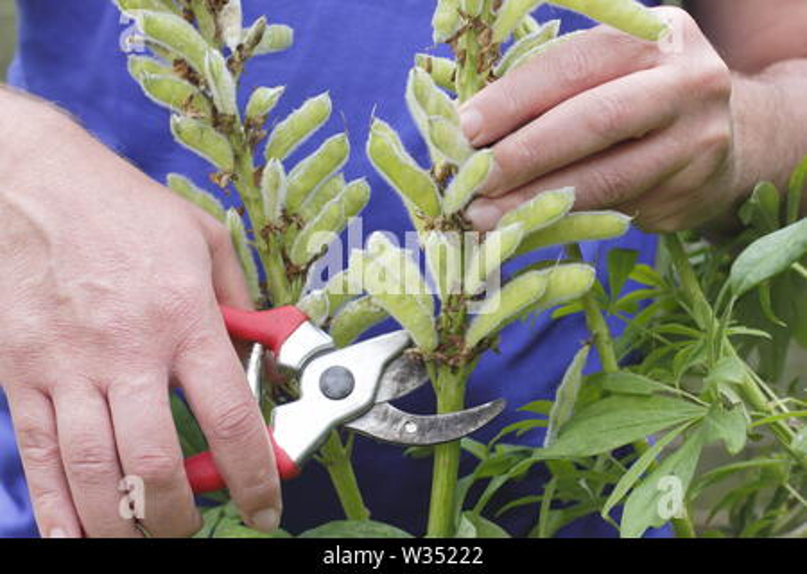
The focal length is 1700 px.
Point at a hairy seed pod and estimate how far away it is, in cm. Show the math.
Location: (578, 230)
Endpoints: (519, 248), (630, 217)
Size in pixels = √((630 − 519)² + (248 − 217)²) = 115 px
Actual size ≈ 4.2 cm
Depth = focal length × actual size ÷ size in pixels = 1700 × 4.2 ÷ 115 = 62.1 cm
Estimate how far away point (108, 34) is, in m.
0.85
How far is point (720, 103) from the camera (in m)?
0.68
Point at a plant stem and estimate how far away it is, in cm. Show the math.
Location: (445, 456)
Endpoints: (440, 537), (452, 370)
Size in pixels = √((452 − 440)² + (537 − 370)²) = 167 px
Actual size ≈ 6.3 cm
Depth = focal length × actual size ÷ size in pixels = 1700 × 6.3 ÷ 167 = 64.1 cm
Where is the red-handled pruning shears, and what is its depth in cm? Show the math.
Location: (336, 390)
Endpoints: (250, 382), (501, 408)
Size in pixels = √((501 − 250)² + (408 − 382)²) = 252 px
Actual size ≈ 9.6 cm
Depth = focal length × actual size ÷ size in pixels = 1700 × 9.6 ÷ 252 = 64.8 cm
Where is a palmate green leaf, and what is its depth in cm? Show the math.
Location: (619, 424)
Endpoints: (538, 451), (703, 408)
Size in pixels = √((703 − 538)² + (451 − 408)²) = 171 px
Actual size ≈ 6.3 cm
Depth = focal length × actual size ÷ size in pixels = 1700 × 6.3 ÷ 171 = 62.6 cm
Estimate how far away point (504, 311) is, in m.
0.61
